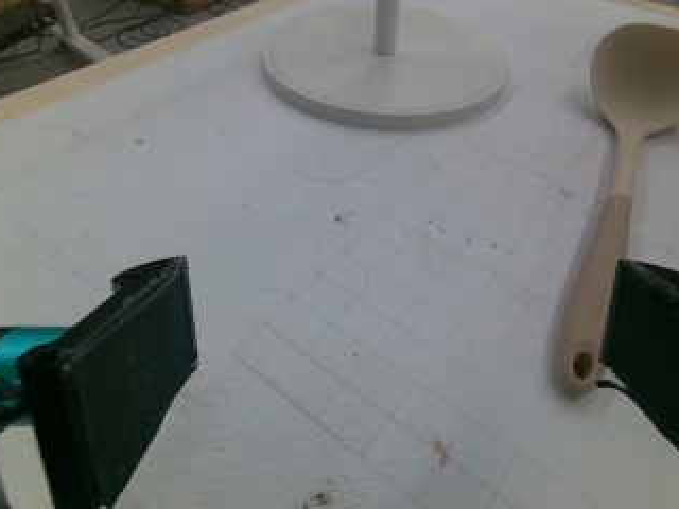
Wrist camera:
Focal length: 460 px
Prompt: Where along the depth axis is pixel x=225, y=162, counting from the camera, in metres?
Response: 0.305

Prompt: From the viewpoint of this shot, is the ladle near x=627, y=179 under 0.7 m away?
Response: Yes.

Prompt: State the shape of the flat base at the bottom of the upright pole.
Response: Round, like a disc

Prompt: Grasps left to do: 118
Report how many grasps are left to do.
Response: There are 118 grasps left to do.

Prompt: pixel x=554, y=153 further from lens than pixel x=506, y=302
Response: Yes.

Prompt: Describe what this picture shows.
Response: A gripper's two dark jaws are held over a marked white tabletop with a beige ladle on the right and a pole on a round base at the back.

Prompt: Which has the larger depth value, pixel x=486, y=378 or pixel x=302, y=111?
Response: pixel x=302, y=111

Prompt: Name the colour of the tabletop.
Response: The tabletop is white.

